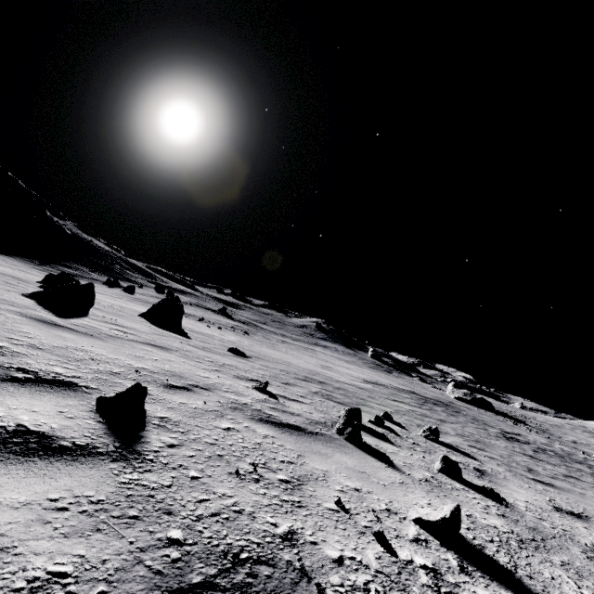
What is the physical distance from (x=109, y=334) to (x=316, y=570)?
570 centimetres

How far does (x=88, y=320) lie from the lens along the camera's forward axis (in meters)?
6.56

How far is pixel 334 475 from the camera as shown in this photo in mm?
2371

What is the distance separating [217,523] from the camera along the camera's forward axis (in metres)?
1.32

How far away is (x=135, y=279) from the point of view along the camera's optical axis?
49875 mm

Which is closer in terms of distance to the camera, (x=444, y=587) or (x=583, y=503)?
(x=444, y=587)

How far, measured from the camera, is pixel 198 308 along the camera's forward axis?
43719 mm

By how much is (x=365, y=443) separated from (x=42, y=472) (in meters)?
3.45

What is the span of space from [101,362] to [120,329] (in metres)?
4.02

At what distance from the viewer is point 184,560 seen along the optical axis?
1.07 m

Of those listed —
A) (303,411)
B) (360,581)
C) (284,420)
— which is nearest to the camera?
(360,581)

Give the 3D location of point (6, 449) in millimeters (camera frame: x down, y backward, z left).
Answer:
(693, -1349, 1317)

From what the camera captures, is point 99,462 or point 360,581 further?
point 99,462

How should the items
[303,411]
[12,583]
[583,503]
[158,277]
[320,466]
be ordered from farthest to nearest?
[158,277]
[583,503]
[303,411]
[320,466]
[12,583]

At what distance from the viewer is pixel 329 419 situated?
4.69 meters

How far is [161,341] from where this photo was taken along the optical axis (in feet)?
23.9

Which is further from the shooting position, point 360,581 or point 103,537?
point 360,581

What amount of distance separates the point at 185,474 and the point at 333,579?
895 mm

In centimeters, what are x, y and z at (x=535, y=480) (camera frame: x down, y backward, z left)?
(358, -580, -466)

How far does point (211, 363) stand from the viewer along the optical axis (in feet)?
20.8

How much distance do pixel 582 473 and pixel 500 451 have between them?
218 inches

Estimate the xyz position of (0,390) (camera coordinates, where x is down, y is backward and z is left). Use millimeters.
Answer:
(599, -1907, 1904)

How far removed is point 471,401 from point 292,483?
175ft
